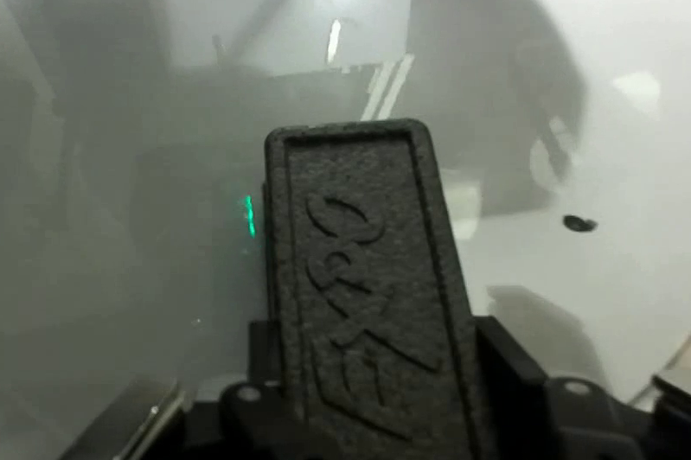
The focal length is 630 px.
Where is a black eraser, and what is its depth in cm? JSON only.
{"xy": [366, 269], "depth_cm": 16.8}
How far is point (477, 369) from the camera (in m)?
0.150
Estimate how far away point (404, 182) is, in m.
0.183
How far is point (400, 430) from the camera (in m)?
0.143
